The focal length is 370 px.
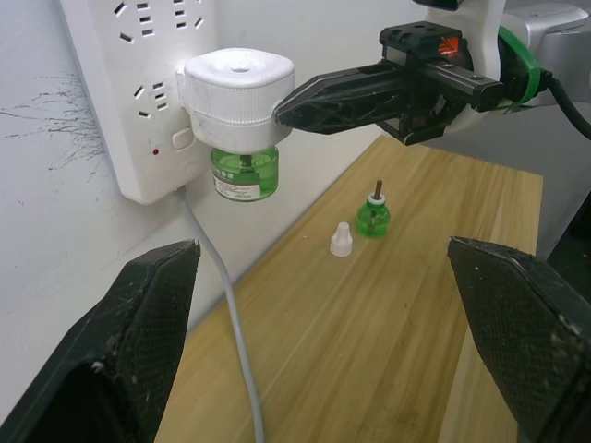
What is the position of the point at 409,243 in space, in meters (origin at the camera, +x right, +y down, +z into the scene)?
(0.143, 0.028, 0.459)

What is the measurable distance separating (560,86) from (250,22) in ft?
0.717

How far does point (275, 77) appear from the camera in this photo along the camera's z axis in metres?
0.181

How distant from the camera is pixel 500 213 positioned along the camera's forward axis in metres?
0.512

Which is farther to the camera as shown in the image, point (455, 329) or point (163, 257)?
point (455, 329)

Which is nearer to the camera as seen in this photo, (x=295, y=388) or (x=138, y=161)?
(x=138, y=161)

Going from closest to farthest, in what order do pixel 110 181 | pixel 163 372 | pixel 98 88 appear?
pixel 163 372, pixel 98 88, pixel 110 181

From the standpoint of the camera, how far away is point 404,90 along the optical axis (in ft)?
0.634

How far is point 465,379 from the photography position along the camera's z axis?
32.0 cm

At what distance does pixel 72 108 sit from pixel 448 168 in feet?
1.859

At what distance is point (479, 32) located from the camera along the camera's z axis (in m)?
0.195

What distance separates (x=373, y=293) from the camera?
0.395 meters

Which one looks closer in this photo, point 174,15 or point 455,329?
point 174,15

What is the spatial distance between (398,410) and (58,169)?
0.999ft

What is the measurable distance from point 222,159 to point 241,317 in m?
0.209

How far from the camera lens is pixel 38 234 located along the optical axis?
0.662 feet

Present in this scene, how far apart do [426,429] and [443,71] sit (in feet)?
0.878

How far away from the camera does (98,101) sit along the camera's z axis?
0.183 meters

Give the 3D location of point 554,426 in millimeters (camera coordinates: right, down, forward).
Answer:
(46, 37, 64)

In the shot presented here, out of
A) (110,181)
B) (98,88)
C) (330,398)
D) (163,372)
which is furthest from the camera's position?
(330,398)

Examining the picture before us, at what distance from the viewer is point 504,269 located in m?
0.077

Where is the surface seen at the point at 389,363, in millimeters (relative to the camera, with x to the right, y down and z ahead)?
(86, 132, 334)

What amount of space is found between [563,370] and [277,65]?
17.8 centimetres
